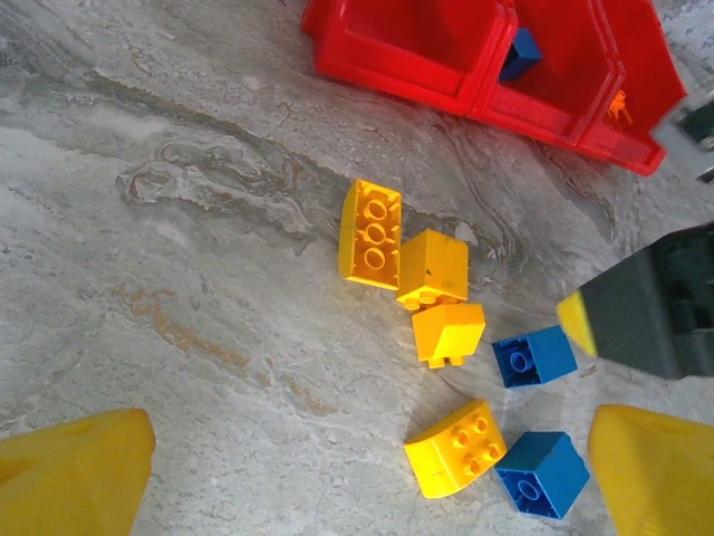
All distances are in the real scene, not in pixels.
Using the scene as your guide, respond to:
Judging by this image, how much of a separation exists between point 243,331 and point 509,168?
10.53 inches

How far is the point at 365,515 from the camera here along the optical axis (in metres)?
0.225

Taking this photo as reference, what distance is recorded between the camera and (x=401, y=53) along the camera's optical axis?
0.924 ft

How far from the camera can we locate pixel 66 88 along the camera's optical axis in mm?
220

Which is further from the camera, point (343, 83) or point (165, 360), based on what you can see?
point (343, 83)

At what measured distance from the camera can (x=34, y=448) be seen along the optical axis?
2.86 inches

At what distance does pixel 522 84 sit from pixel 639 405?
303mm

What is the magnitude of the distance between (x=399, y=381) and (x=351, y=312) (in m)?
0.050

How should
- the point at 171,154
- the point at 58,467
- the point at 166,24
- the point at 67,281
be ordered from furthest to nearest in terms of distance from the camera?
1. the point at 166,24
2. the point at 171,154
3. the point at 67,281
4. the point at 58,467

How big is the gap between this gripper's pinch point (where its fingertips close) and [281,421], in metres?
0.141

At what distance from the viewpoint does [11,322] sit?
18.1 cm

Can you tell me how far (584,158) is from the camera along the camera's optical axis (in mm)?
439

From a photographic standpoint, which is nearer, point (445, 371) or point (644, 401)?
point (445, 371)

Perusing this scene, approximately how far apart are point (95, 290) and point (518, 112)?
12.25 inches

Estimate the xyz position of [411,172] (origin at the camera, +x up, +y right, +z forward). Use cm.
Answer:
(7.0, 3.5, 31.8)

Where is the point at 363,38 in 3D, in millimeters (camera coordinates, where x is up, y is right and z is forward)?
(142, 1, 269)

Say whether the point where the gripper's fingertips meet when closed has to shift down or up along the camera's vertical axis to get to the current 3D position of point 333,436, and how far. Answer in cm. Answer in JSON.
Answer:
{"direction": "down", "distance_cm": 5.3}

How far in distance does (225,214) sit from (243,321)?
0.196ft

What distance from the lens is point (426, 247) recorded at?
0.855 feet

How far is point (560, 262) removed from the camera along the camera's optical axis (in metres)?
0.368

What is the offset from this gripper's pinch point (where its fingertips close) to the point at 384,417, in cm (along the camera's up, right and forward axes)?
(-4.9, 1.1, 15.5)

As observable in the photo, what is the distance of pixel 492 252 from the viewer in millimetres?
332

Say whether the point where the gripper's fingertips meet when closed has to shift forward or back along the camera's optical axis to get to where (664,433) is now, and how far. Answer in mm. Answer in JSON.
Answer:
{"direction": "back", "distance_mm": 19}

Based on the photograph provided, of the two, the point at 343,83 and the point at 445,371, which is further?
the point at 343,83

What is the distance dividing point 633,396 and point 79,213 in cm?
41.2

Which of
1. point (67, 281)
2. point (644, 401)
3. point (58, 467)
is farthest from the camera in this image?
point (644, 401)

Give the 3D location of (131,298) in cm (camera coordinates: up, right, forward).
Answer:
(-1.4, -10.9, 20.5)
